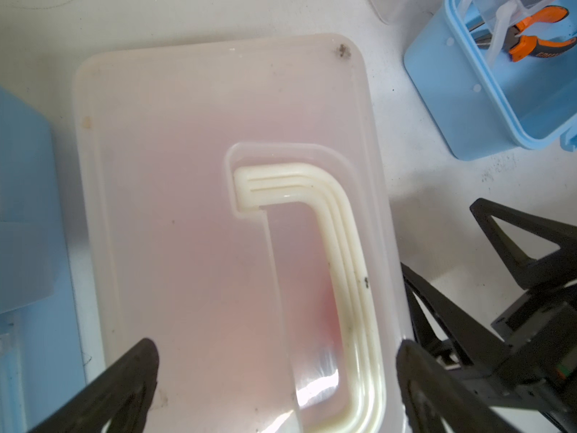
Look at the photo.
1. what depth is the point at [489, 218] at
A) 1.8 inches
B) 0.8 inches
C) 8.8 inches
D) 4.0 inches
C)
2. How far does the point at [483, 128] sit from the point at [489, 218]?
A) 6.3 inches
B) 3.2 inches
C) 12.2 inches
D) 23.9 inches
B)
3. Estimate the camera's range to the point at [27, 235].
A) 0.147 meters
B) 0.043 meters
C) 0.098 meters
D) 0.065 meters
A)
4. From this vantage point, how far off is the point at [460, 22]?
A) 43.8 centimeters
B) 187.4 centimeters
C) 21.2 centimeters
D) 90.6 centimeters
C)
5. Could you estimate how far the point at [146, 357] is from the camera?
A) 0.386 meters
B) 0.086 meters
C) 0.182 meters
B)
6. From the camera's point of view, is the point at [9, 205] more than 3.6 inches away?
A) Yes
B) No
A)
